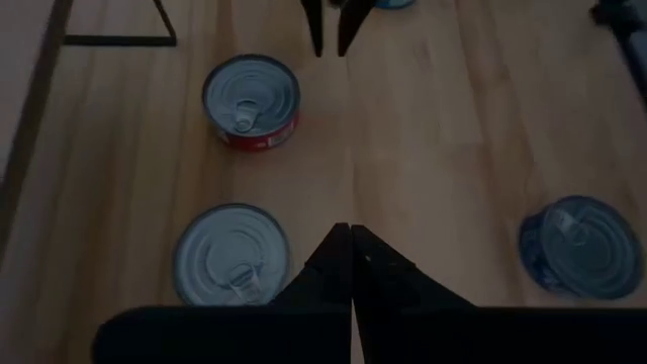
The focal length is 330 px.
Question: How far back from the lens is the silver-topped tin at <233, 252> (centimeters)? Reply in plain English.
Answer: Roughly 24.1 centimeters from the viewpoint.

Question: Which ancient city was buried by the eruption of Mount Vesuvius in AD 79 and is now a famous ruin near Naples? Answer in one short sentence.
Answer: The city was Pompeii.

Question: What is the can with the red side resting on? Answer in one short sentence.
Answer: The can with the red side is on a wooden surface.

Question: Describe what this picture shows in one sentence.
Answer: A dark gripper is held over a wooden surface with several round, pull-tab cans spread out on it in dim light.

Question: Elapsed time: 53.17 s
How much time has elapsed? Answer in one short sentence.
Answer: The elapsed time is 53.17 seconds.

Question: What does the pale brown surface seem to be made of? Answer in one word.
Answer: Wood

